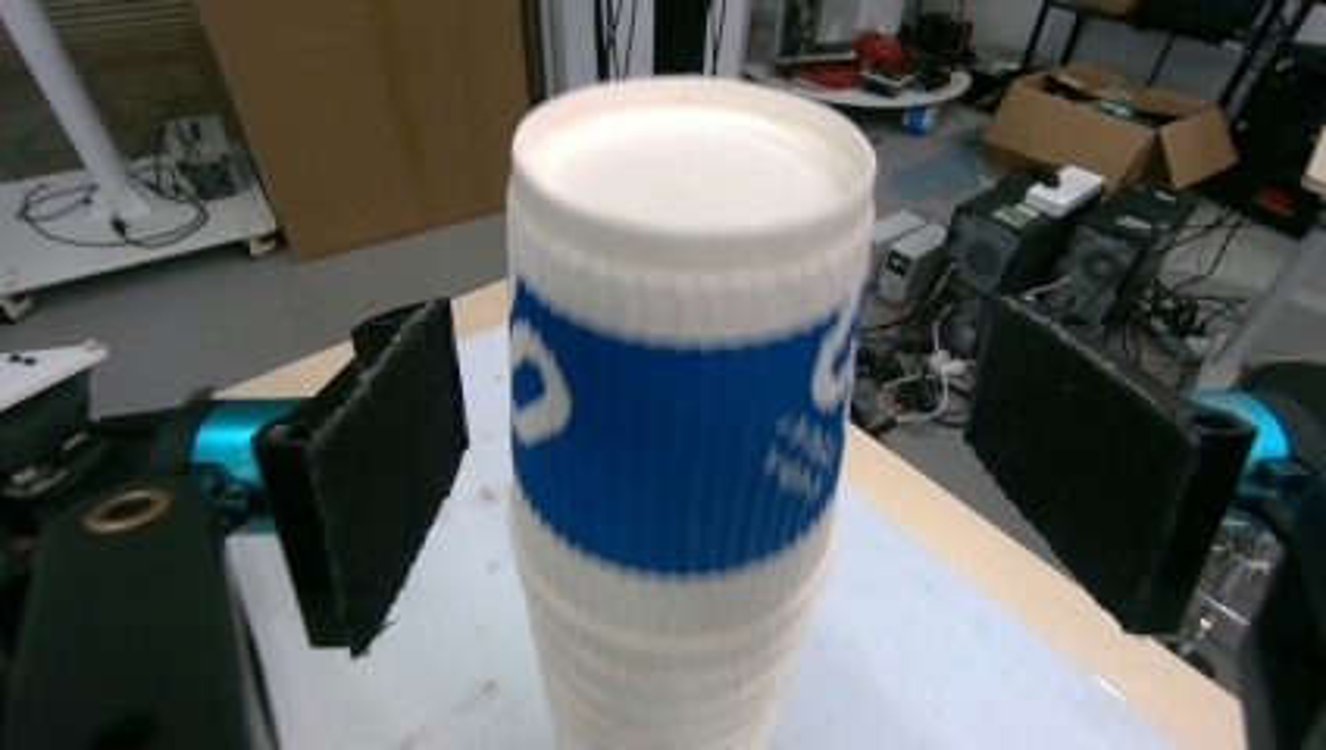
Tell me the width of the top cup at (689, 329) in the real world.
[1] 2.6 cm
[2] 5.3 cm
[2] 5.3 cm
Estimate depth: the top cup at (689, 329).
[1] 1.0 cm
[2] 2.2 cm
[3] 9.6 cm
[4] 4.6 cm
[3] 9.6 cm
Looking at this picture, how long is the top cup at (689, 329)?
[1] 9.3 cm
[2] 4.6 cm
[1] 9.3 cm
